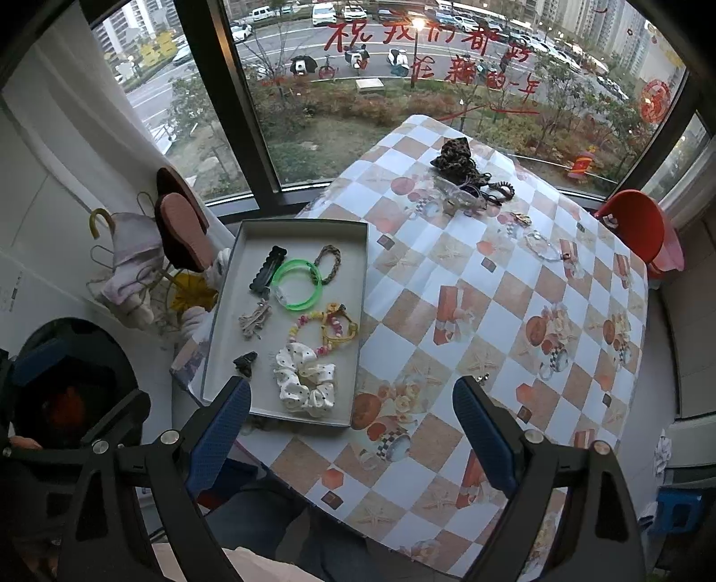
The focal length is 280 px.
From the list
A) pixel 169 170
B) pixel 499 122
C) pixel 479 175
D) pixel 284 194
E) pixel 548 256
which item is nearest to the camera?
pixel 548 256

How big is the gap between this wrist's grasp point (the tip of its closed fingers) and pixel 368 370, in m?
0.25

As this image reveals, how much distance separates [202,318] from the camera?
775 mm

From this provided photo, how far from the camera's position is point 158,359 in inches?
32.59

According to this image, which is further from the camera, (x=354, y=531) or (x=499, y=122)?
(x=499, y=122)

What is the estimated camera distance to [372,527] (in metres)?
0.29

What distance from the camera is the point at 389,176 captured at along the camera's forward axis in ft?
1.60

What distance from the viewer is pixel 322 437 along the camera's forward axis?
0.34 metres

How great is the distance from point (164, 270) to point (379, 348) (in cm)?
56.8

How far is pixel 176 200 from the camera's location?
483 millimetres

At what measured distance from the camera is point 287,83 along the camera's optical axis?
0.55 metres

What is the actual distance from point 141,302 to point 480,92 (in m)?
1.08

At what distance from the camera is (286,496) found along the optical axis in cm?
45.7

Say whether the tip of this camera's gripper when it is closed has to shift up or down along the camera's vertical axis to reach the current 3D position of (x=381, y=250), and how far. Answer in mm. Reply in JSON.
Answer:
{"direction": "up", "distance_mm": 125}

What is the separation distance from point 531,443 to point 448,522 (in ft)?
1.14

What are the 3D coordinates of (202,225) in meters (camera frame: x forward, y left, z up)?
(0.679, 0.419, 0.228)

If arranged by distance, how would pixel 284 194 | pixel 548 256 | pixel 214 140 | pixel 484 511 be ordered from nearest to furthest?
pixel 484 511, pixel 548 256, pixel 214 140, pixel 284 194

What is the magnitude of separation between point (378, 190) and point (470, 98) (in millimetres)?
519

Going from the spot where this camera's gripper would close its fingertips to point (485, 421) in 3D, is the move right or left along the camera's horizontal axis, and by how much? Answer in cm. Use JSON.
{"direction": "right", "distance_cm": 4.8}

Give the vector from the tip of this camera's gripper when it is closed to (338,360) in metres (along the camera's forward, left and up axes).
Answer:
(0.243, 0.017, -0.038)

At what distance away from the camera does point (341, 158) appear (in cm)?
85.1

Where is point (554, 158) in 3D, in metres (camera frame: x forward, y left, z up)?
(0.723, -0.781, 0.563)

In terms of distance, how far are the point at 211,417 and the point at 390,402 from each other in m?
0.30

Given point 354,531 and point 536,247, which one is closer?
point 354,531

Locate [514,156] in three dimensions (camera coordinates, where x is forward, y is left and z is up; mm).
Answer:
(759, -595, 540)

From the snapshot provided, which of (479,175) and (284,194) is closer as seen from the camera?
(479,175)

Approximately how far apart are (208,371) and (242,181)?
88.1 cm
